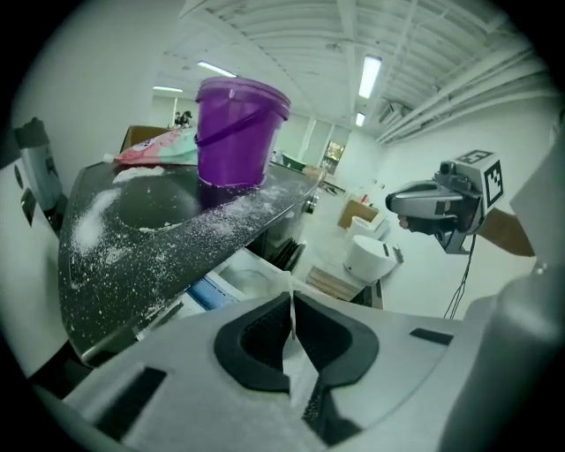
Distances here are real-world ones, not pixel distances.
the point at (357,243) to the point at (313,228) dist	0.9 m
nearest to cam (the point at (341,227)|the point at (357,243))	the point at (357,243)
camera range to the point at (313,228)	2.4 m
the point at (351,210) distance to camera	2.5 m
depth order the point at (209,292) vs the point at (196,174) - farther	the point at (196,174)
